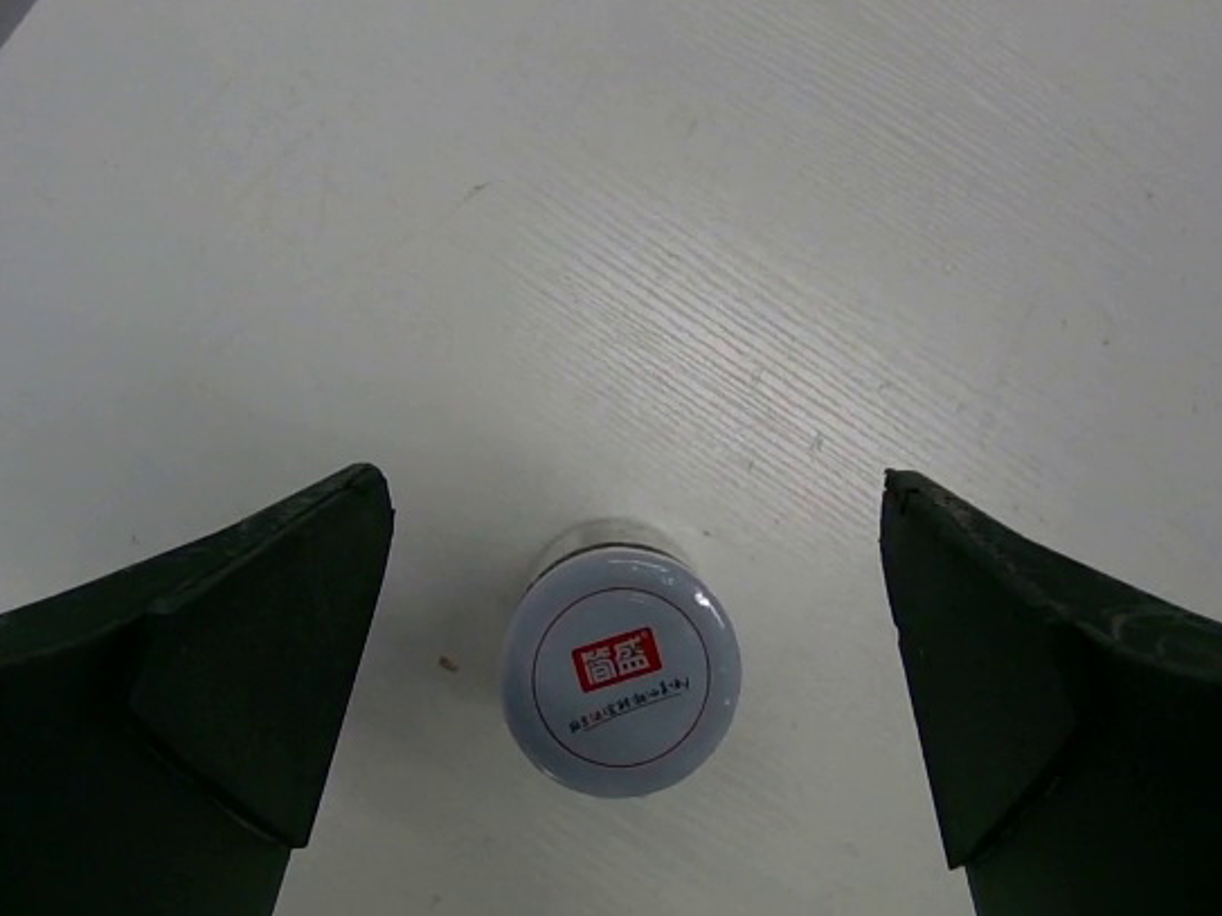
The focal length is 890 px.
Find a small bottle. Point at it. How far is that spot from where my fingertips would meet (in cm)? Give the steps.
Where the fingertips would meet: at (630, 488), depth ≈ 14.9 cm
Small bottle: at (622, 651), depth ≈ 21.9 cm
Ahead = object depth - fingertip depth = 21.9 - 14.9 = 7.0 cm
Right of the fingertips ≈ -0.5 cm
Down from the fingertips ≈ 4.8 cm
Distance = sqrt(ahead^2 + right^2 + down^2) = sqrt(7.0^2 + (-0.5)^2 + 4.8^2) = 8.5 cm
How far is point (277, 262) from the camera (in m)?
0.312
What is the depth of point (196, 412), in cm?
30.6
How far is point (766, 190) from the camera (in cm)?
32.8
